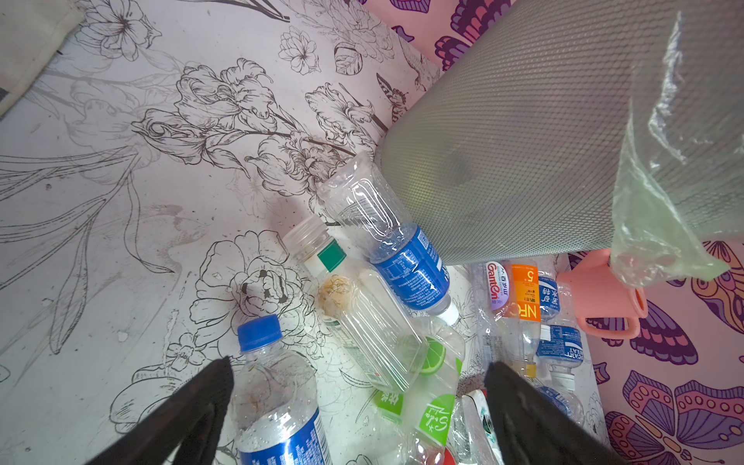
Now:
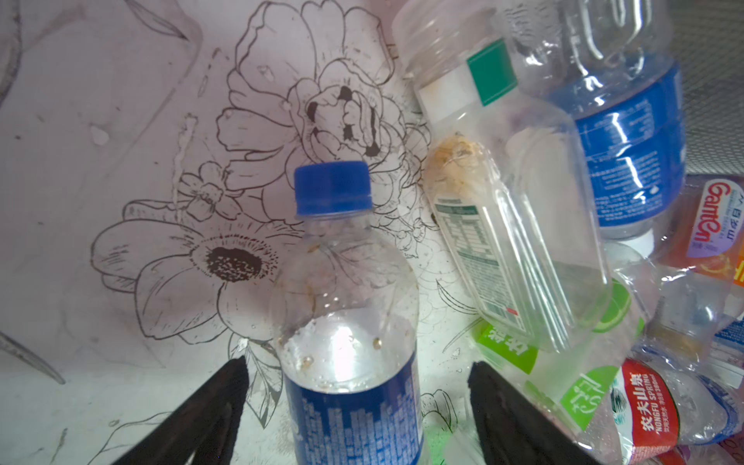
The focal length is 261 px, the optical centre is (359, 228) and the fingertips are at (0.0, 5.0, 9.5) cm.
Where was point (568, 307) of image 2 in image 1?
[399, 362]
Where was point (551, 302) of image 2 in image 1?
[389, 362]
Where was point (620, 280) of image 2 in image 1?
[435, 338]
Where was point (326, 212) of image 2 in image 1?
[256, 347]
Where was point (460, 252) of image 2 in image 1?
[344, 346]
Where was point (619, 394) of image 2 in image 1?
[489, 420]
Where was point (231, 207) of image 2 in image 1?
[199, 357]
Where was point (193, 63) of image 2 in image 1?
[176, 283]
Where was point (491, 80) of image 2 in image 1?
[331, 260]
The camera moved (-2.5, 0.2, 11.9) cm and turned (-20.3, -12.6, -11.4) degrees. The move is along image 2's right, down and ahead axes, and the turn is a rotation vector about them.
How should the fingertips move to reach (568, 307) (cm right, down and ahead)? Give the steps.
In image 1: (399, 362)
Lens distortion: small
Corrected for the turn = (399, 362) rotated by (20.3, 12.6, 11.4) degrees = (435, 273)
Disparity in x = 435 − 568 = -133 px
Pixels from centre = 435 − 359 = 76 px
Depth = (focal length × move right − pixels from centre × move ahead) / disparity = (261 × (-2.5) − 76 × 11.9) / (-133) = (-652.5 − 904.4) / (-133) = -1556.9 / (-133) = 11.7 cm
Right of the camera ≈ 9.4 cm
Down from the camera ≈ 3.3 cm
Offset = (right, down, depth) − fingertips = (9.4, 3.3, 11.7) − (0.0, 5.0, 9.5) = (9.4, -1.7, 2.2) cm
Would the fingertips close on that exact spot? no
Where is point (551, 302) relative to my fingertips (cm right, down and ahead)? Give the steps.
In image 1: (389, 362)
Lens distortion: small
Corrected for the turn = (389, 362) rotated by (20.3, 12.6, 11.4) degrees = (426, 271)
Disparity in x = 426 − 551 = -125 px
Pixels from centre = 426 − 359 = 67 px
Depth = (focal length × move right − pixels from centre × move ahead) / disparity = (261 × (-2.5) − 67 × 11.9) / (-125) = (-652.5 − 797.3) / (-125) = -1449.8 / (-125) = 11.6 cm
Right of the camera ≈ 8.5 cm
Down from the camera ≈ 3.1 cm
Offset = (right, down, depth) − fingertips = (8.5, 3.1, 11.6) − (0.0, 5.0, 9.5) = (8.5, -1.9, 2.1) cm
Would the fingertips close on that exact spot? no
